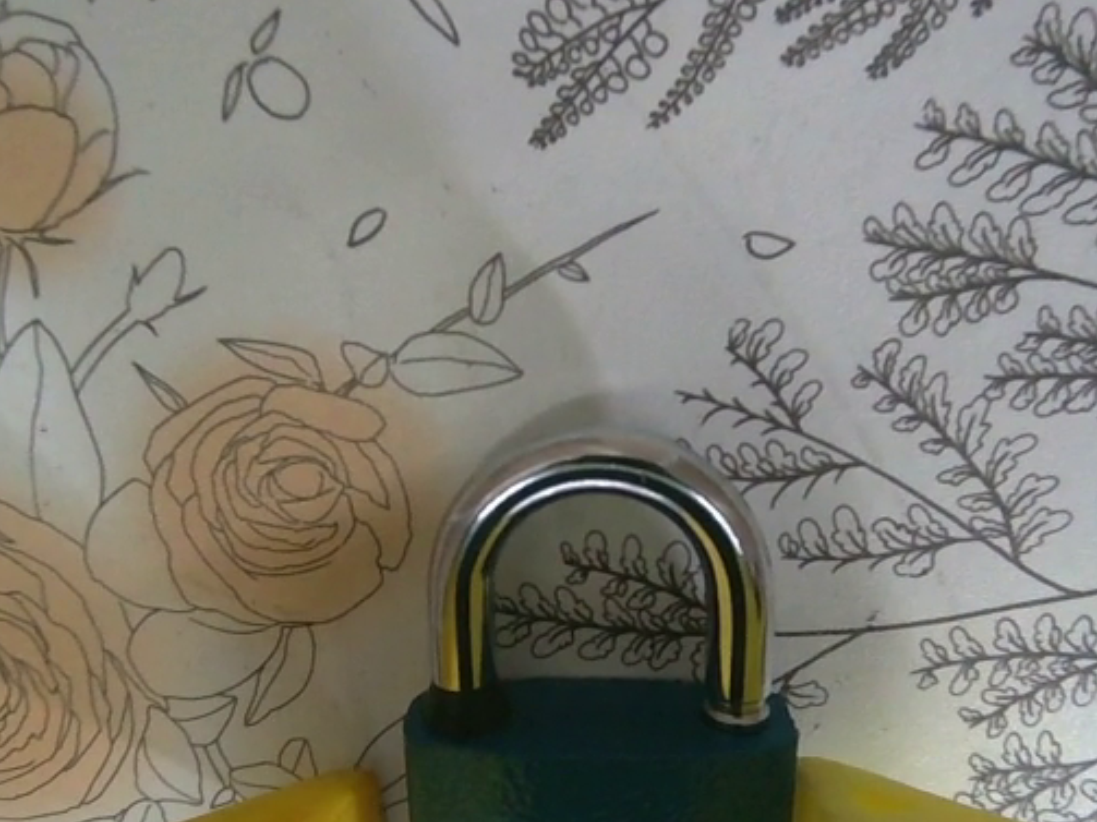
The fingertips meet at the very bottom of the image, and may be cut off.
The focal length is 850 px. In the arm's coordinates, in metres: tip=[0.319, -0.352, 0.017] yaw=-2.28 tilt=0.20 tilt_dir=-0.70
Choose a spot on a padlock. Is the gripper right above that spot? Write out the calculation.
Padlock: pixel (603, 820)
Where the gripper would land: (580, 807)
Gap right in the image ≈ 0.002 m
Gap up in the image ≈ 0.007 m
Image right, in the arm's axes = (cos(yaw), sin(yaw)) = (cos(-2.28), sin(-2.28)) = (-0.651, -0.759)
Image up, in the arm's axes = (-sin(yaw), cos(yaw)) = (0.759, -0.651)
Move = gap right × image right + gap up × image up = 0.002 × (-0.651, -0.759) + 0.007 × (0.759, -0.651) = (0.004, -0.006) m
Target = tip + move = (0.319, -0.352) + (0.004, -0.006) = (0.323, -0.358) m
Length of the move = √(0.004² + (-0.006)²) = 0.007 m
Lined up (within 0.02 m)? 0.007 < 0.02, so yes
